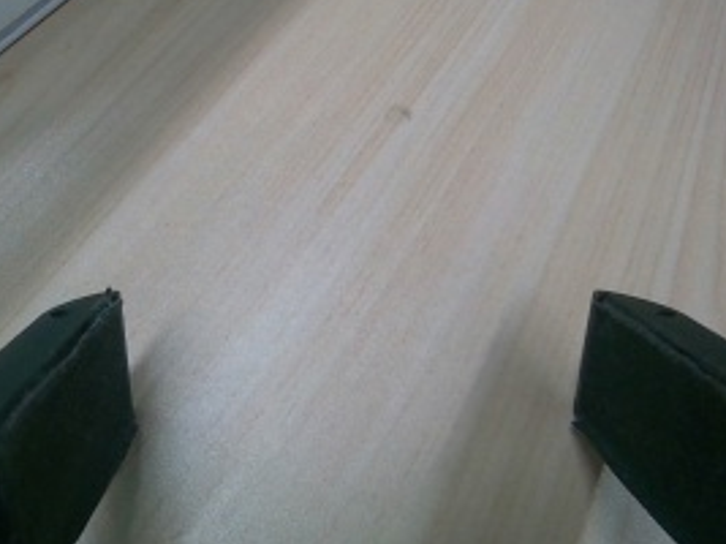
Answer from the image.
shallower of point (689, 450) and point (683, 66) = point (689, 450)
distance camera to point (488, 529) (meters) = 0.10
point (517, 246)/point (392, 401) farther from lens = point (517, 246)
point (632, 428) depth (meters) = 0.08
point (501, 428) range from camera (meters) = 0.11
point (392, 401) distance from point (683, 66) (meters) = 0.12
